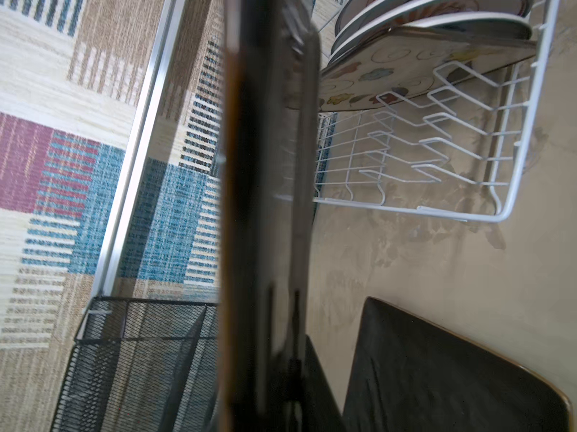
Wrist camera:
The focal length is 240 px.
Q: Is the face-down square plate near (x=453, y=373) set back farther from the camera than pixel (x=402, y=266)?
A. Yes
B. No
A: B.
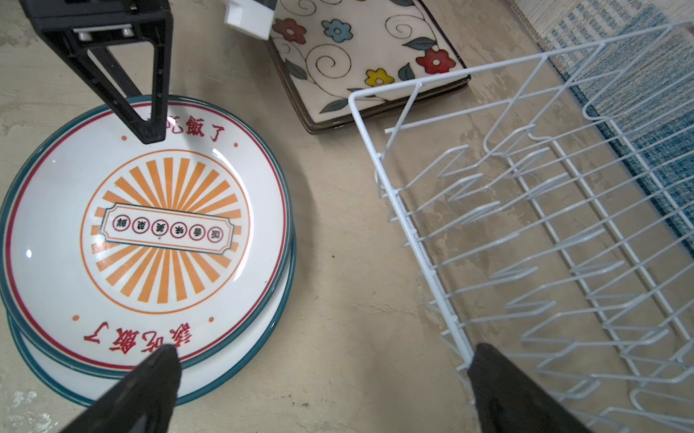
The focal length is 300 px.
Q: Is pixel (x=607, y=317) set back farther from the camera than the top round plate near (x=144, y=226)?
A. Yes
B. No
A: A.
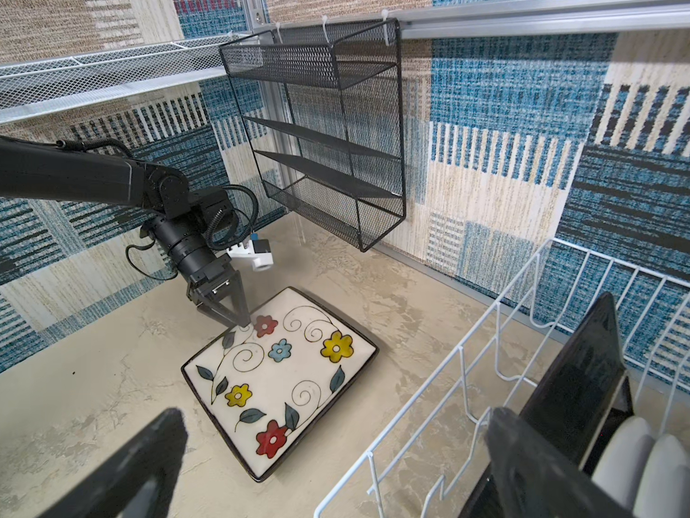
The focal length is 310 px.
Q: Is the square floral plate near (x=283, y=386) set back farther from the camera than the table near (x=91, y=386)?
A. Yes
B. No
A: B.
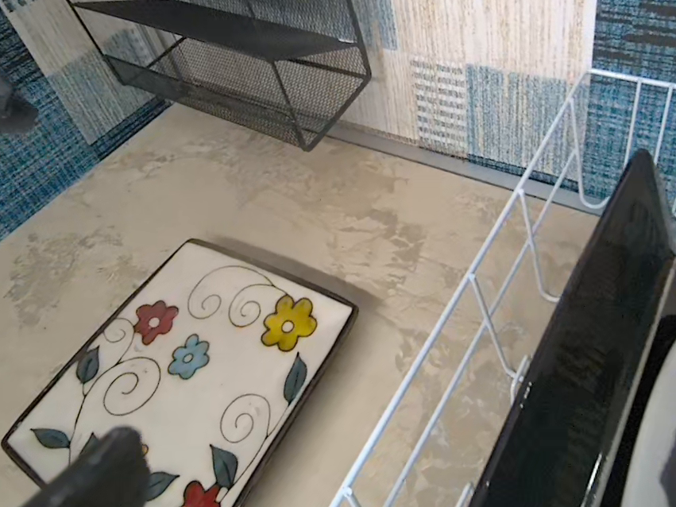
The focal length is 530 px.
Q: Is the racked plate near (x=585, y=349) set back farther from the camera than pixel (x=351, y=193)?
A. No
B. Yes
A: A.
